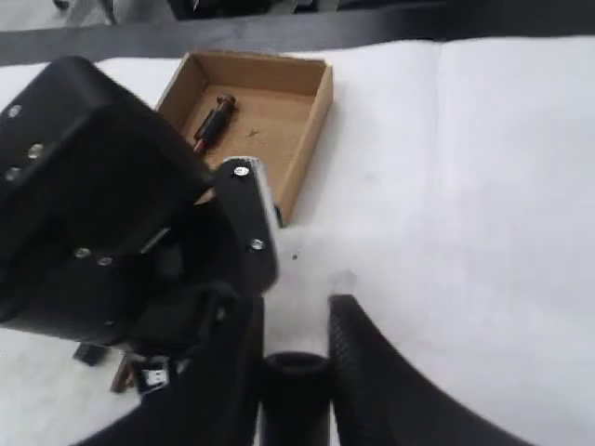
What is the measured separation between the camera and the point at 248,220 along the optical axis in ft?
0.662

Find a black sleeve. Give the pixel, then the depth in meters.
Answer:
(296, 400), 0.100 meters

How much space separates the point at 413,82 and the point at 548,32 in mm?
142

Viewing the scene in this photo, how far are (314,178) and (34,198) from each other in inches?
11.38

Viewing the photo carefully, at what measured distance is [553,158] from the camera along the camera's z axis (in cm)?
38.2

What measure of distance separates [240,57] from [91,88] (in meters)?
0.329

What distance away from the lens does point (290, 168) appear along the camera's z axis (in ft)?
1.227

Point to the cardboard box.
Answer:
[307, 122]

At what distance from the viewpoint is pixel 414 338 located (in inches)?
13.10

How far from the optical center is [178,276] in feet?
0.675

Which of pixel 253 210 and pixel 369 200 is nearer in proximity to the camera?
pixel 253 210

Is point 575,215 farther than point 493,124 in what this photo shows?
No

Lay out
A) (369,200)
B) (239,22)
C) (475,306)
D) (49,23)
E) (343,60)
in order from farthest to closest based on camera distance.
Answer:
(49,23)
(239,22)
(343,60)
(369,200)
(475,306)

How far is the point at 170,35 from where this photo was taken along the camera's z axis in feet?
1.854

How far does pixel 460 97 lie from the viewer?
0.430m

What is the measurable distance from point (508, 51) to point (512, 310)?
10.08 inches

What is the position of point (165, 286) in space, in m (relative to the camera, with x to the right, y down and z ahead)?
(-0.060, 0.038, 0.208)

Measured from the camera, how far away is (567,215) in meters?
0.356

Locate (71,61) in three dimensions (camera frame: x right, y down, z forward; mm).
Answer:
(-77, -48, 156)
